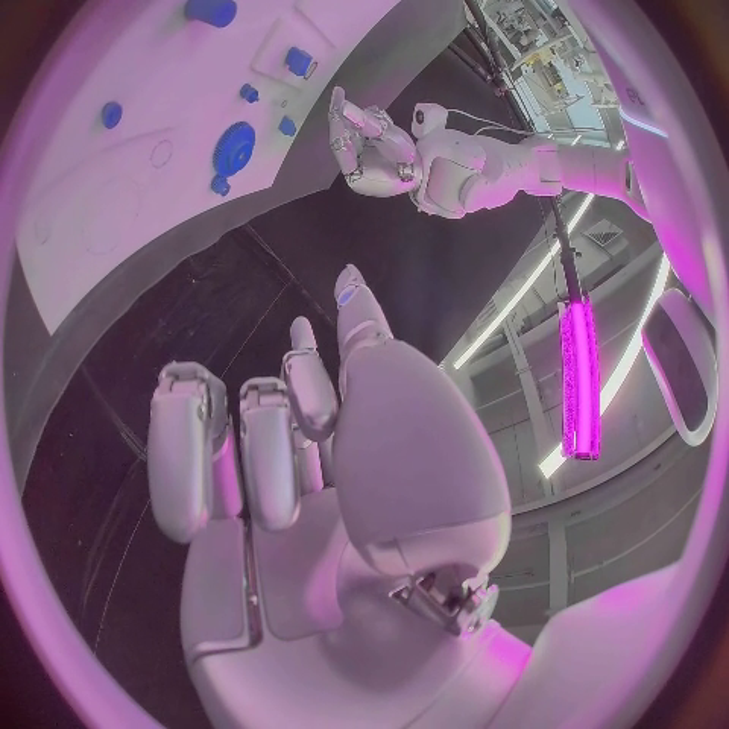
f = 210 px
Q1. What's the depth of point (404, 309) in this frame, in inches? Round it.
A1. It's 44 inches away.

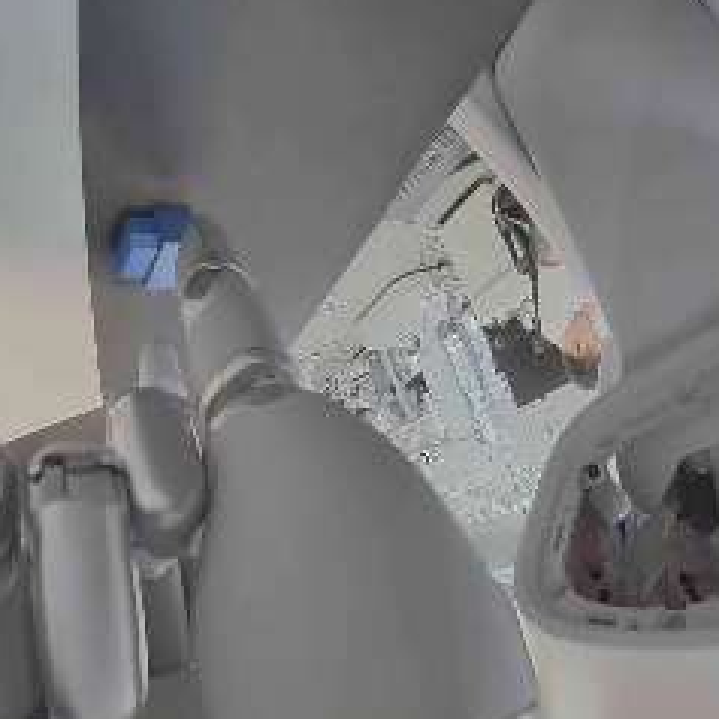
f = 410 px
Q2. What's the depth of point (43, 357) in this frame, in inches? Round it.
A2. It's 5 inches away.

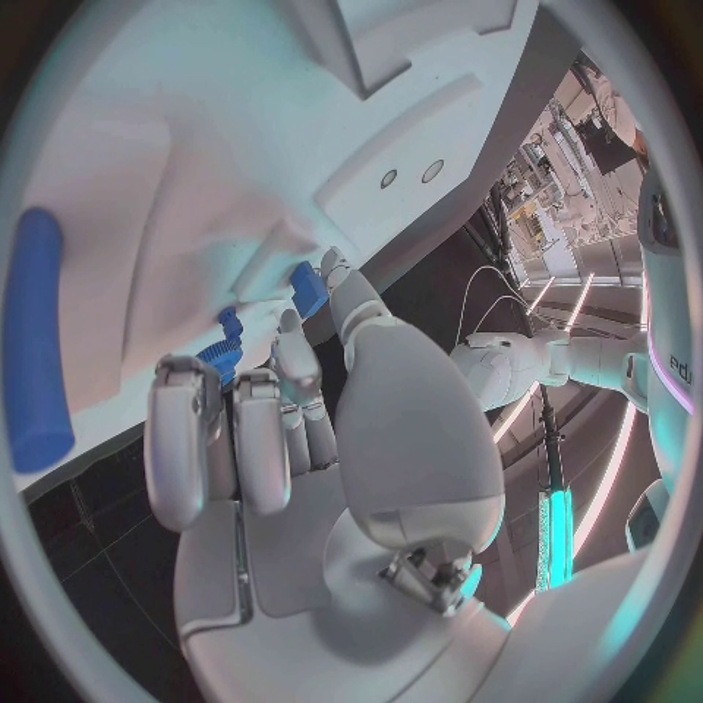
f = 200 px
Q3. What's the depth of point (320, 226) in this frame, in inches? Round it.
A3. It's 5 inches away.

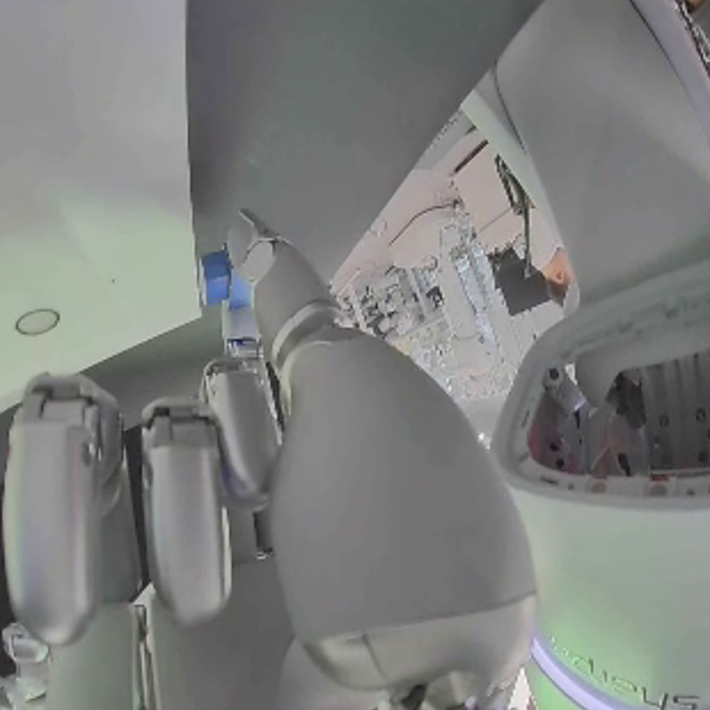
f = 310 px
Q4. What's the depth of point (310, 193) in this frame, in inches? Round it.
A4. It's 7 inches away.

